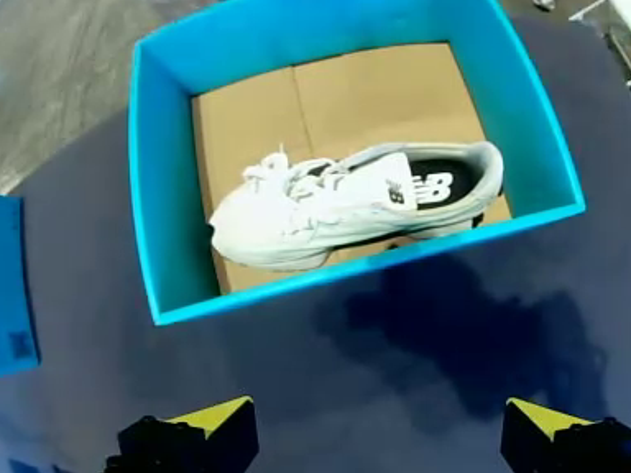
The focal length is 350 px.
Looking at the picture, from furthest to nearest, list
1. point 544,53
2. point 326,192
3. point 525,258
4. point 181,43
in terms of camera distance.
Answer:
point 544,53 > point 525,258 > point 181,43 > point 326,192

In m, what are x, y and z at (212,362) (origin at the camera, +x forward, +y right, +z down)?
(0.390, -0.130, 0.147)

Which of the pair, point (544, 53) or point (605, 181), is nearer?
point (605, 181)

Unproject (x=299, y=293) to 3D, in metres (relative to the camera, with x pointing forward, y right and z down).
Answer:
(0.386, -0.018, 0.063)

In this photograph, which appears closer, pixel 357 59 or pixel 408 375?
pixel 408 375

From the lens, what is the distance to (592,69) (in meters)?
0.372

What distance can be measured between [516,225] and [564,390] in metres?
0.277

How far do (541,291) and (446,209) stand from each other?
0.191m

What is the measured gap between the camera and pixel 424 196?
332 mm

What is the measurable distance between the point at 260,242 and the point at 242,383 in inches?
7.17

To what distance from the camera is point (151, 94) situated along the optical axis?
32.5 centimetres

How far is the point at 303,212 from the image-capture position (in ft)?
0.978

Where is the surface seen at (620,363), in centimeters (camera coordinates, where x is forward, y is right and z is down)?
(31.2, 41.3, 16.7)

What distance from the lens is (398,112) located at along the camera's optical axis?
1.292 feet

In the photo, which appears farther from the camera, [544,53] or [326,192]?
[544,53]

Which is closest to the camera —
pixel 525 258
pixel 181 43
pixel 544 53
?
pixel 181 43

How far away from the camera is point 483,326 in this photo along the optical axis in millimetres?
352

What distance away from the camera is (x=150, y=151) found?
30.8cm

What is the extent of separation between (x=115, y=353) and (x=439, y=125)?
0.524m

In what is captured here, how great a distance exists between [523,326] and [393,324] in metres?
0.159

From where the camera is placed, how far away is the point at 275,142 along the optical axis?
1.340ft

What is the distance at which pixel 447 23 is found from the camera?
1.185 ft

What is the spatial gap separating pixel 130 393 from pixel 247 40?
475mm
